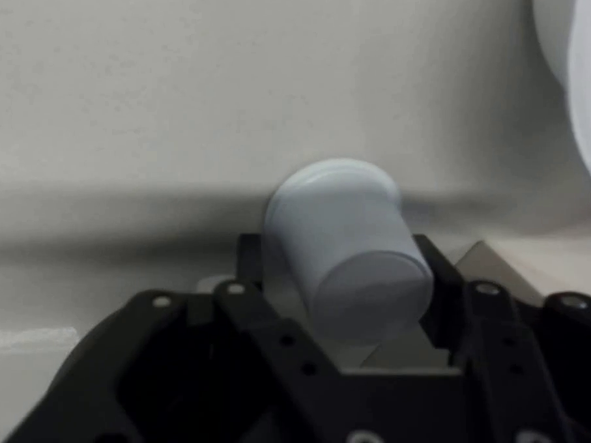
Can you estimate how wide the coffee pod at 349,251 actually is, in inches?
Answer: 1.6 inches.
